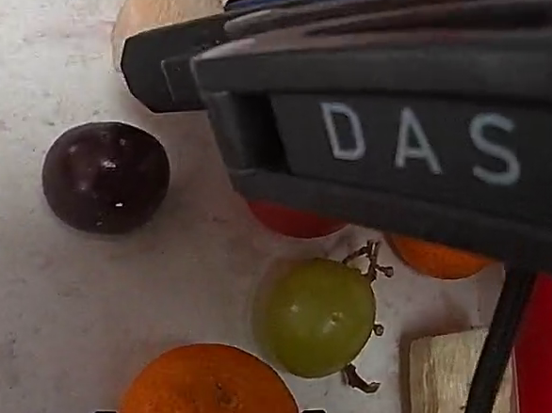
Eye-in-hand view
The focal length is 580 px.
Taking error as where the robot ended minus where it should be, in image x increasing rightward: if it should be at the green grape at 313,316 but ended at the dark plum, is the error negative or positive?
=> Negative
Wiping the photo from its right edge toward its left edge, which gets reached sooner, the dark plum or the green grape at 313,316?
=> The green grape
